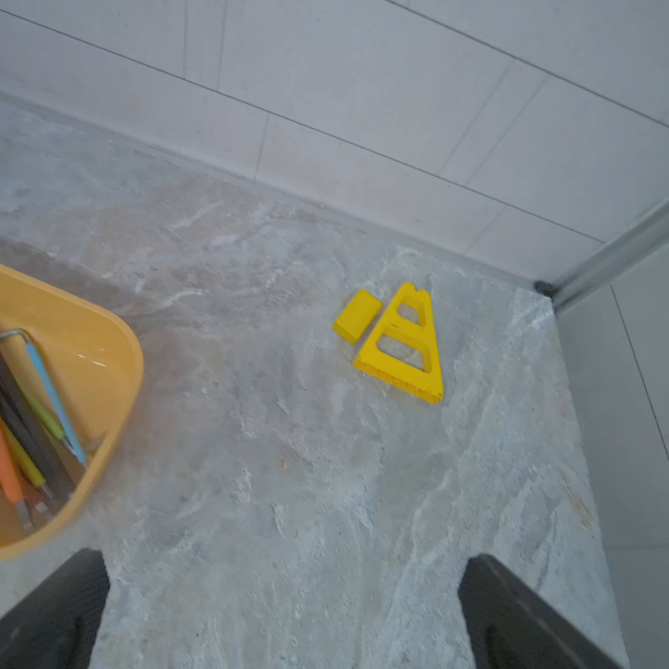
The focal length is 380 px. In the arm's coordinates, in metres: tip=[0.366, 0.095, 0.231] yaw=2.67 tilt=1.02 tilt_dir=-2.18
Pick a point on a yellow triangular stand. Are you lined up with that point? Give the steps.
Yellow triangular stand: pixel (403, 347)
Where the gripper would land, going straight down: (218, 583)
Offset right in the image ~ 0.189 m
Offset up in the image ~ 0.221 m
Image right, in the arm's axes = (cos(yaw), sin(yaw)) = (cos(2.67), sin(2.67)) = (-0.891, 0.454)
Image up, in the arm's axes = (-sin(yaw), cos(yaw)) = (-0.454, -0.891)
Move = offset right * image right + offset up * image up = 0.189 * (-0.891, 0.454) + 0.221 * (-0.454, -0.891) = (-0.269, -0.111) m
New position = tip + move = (0.366, 0.095) + (-0.269, -0.111) = (0.097, -0.016) m
Length of the move = sqrt((-0.269)**2 + (-0.111)**2) = 0.291 m
Lined up (within 0.02 m)? 0.291 >= 0.02, so no
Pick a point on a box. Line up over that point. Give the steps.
Box: pixel (121, 347)
Where the gripper would land, going straight down: (218, 583)
Offset right in the image ~ -0.098 m
Offset up in the image ~ 0.154 m
Image right, in the arm's axes = (cos(yaw), sin(yaw)) = (cos(2.67), sin(2.67)) = (-0.891, 0.454)
Image up, in the arm's axes = (-sin(yaw), cos(yaw)) = (-0.454, -0.891)
Move = offset right * image right + offset up * image up = -0.098 * (-0.891, 0.454) + 0.154 * (-0.454, -0.891) = (0.017, -0.182) m
New position = tip + move = (0.366, 0.095) + (0.017, -0.182) = (0.383, -0.087) m
Length of the move = sqrt(0.017**2 + (-0.182)**2) = 0.183 m
Lined up before moving (within 0.02 m)? 0.183 >= 0.02, so no
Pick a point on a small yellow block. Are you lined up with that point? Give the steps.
Small yellow block: pixel (356, 316)
Where the gripper would land, going straight down: (218, 583)
Offset right in the image ~ 0.127 m
Offset up in the image ~ 0.241 m
Image right, in the arm's axes = (cos(yaw), sin(yaw)) = (cos(2.67), sin(2.67)) = (-0.891, 0.454)
Image up, in the arm's axes = (-sin(yaw), cos(yaw)) = (-0.454, -0.891)
Move = offset right * image right + offset up * image up = 0.127 * (-0.891, 0.454) + 0.241 * (-0.454, -0.891) = (-0.223, -0.157) m
New position = tip + move = (0.366, 0.095) + (-0.223, -0.157) = (0.143, -0.062) m
Length of the move = sqrt((-0.223)**2 + (-0.157)**2) = 0.273 m
Lined up (within 0.02 m)? 0.273 >= 0.02, so no
